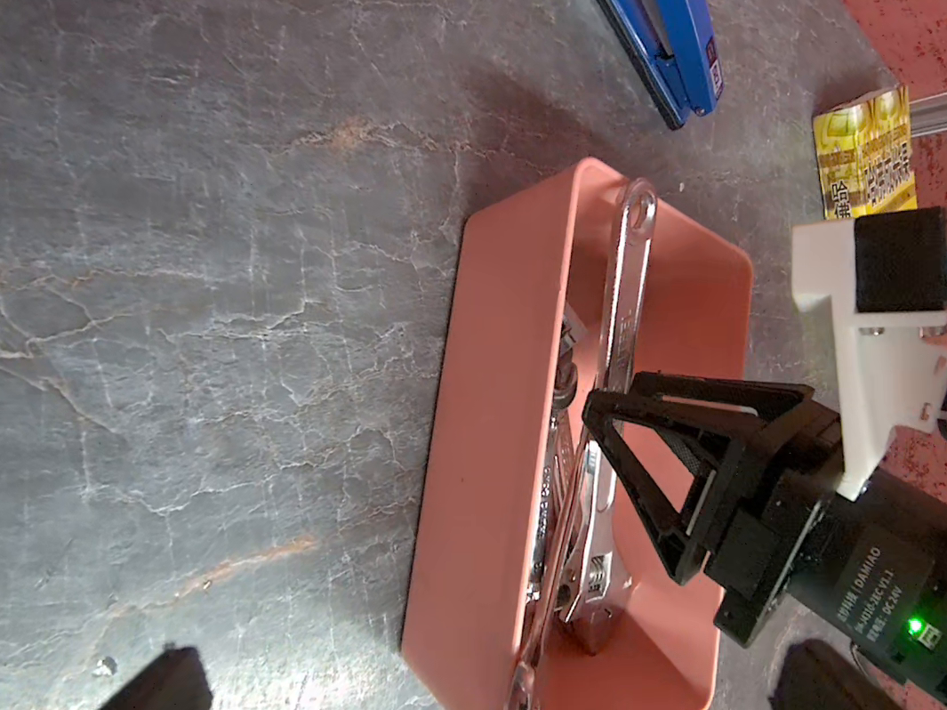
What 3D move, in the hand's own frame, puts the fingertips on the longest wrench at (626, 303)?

6.2 centimeters right / 2.7 centimeters down / 19.3 centimeters forward

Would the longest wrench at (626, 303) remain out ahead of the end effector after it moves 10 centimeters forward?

yes

